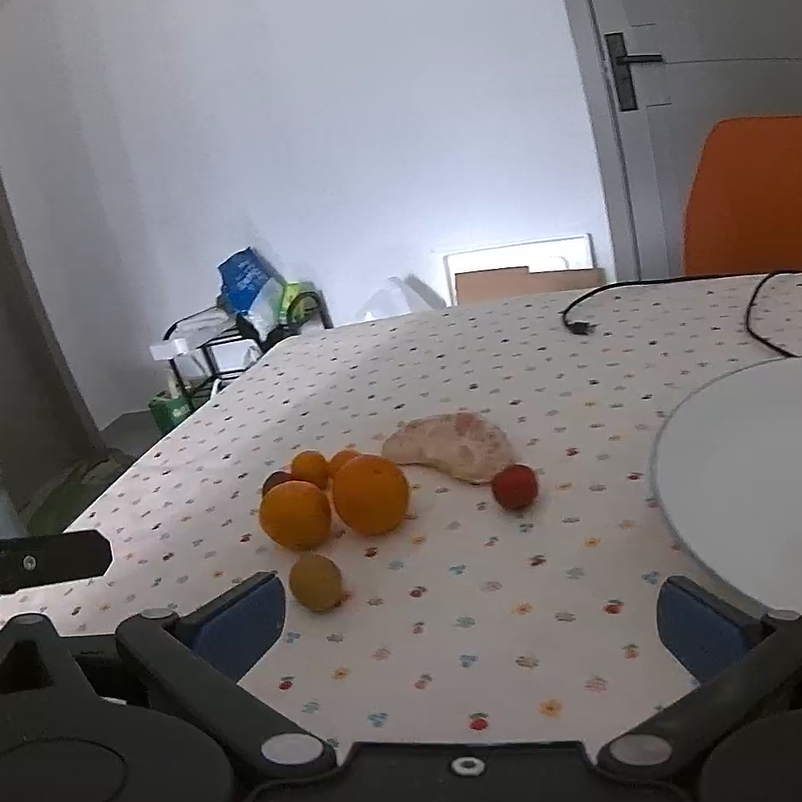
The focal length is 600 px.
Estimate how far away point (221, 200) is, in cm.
192.8
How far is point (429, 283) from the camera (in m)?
1.923
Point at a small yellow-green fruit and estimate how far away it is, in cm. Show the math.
Pixel: (317, 582)
Endpoints: (295, 561), (339, 606)
Span in pixels = sqrt((339 - 295)**2 + (606 - 561)**2) = 63 px
True span ~ 3.0 cm
Depth = focal length * true span / span in pixels = 600 * 3.0 / 63 = 28.6 cm
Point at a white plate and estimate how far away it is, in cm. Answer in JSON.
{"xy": [770, 429], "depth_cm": 28.2}
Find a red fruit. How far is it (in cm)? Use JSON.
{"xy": [515, 487], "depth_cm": 30.1}
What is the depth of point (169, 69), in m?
1.677
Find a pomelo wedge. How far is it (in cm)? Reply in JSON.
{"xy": [456, 449], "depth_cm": 35.2}
